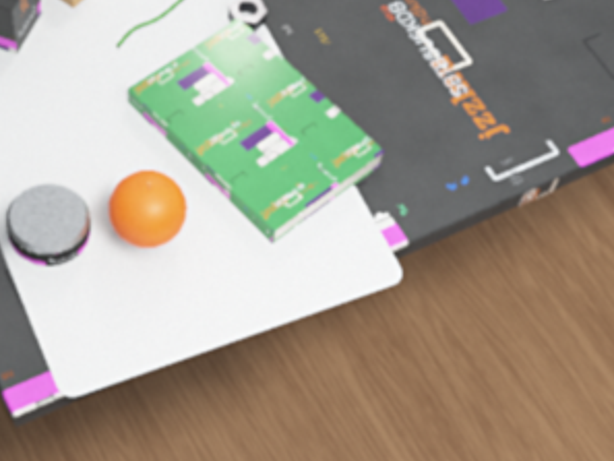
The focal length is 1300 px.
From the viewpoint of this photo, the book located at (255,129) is 142 centimetres away.
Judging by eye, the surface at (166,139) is 143 centimetres from the camera.
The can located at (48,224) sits 132 centimetres from the camera.
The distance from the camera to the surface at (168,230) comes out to 131 centimetres.
